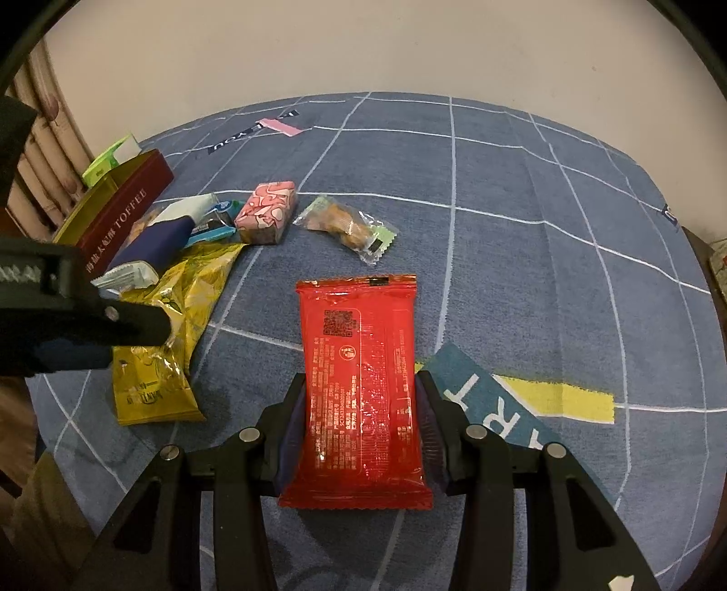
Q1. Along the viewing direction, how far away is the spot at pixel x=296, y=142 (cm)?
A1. Roughly 26.9 centimetres.

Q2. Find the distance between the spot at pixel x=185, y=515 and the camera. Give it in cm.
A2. Roughly 4.7 centimetres.

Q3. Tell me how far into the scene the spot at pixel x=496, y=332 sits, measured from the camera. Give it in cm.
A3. Roughly 13.6 centimetres.

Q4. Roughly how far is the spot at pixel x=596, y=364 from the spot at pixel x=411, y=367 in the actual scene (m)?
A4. Roughly 0.113 metres.

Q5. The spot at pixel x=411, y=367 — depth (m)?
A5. Roughly 0.117 metres.

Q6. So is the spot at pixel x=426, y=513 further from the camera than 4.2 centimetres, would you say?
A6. Yes.

